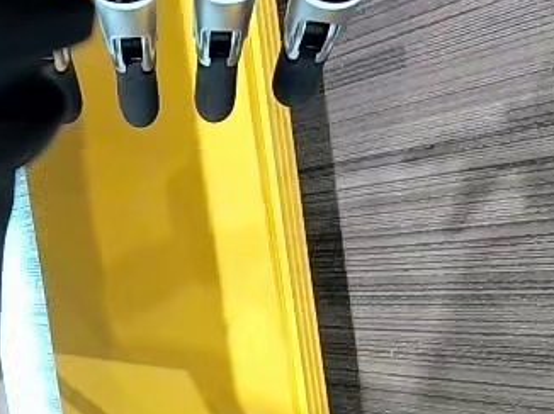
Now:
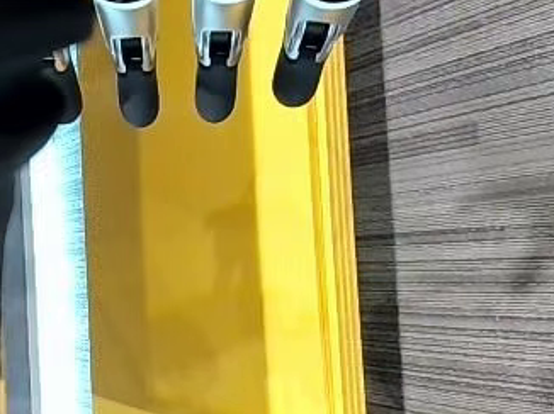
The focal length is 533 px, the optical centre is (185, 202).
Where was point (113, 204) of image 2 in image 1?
[53, 161]
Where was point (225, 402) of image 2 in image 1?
[184, 341]
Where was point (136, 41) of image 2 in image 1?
on the gripper
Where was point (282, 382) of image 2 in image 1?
[237, 313]
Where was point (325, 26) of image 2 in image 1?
on the gripper
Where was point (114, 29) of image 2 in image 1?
on the gripper
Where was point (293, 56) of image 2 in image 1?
on the gripper
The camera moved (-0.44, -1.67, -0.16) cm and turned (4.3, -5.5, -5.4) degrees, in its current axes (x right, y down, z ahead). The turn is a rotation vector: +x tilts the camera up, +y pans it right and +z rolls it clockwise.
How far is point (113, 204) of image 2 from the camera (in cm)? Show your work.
In image 1: (53, 161)
Lens distortion: small
Corrected for the turn = (53, 161) rotated by (-4.3, 5.5, 5.4) degrees = (109, 192)
Parallax in y = 192 - 204 = -12 px
Pixels from centre = 192 - 202 = -10 px
Depth = (focal length * move down - pixels from centre * move ahead) / parallax = (533 * (-1.67) - (-10) * (-0.16)) / (-12) = (-890.11 - 1.6) / (-12) = -891.71 / (-12) = 74.3 cm
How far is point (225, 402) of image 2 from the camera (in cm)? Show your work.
In image 1: (184, 341)
Lens distortion: small
Corrected for the turn = (184, 341) rotated by (-4.3, 5.5, 5.4) degrees = (220, 387)
Parallax in y = 387 - 402 = -15 px
Pixels from centre = 387 - 202 = 185 px
Depth = (focal length * move down - pixels from centre * move ahead) / parallax = (533 * (-1.67) - 185 * (-0.16)) / (-15) = (-890.11 - (-29.6)) / (-15) = -860.51 / (-15) = 57.4 cm
